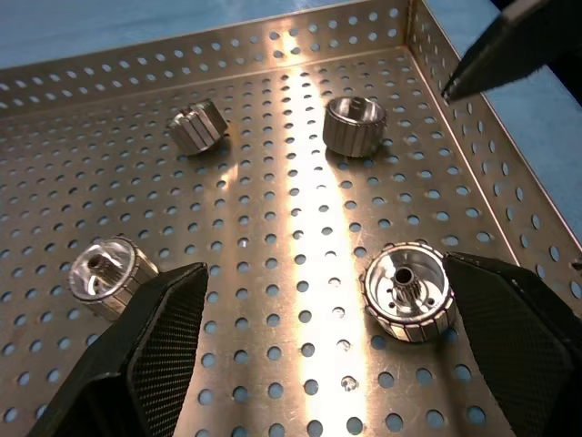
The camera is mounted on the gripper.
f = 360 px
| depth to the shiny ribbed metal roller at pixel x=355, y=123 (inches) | 7.7 |
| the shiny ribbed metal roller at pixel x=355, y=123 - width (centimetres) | 3.4 |
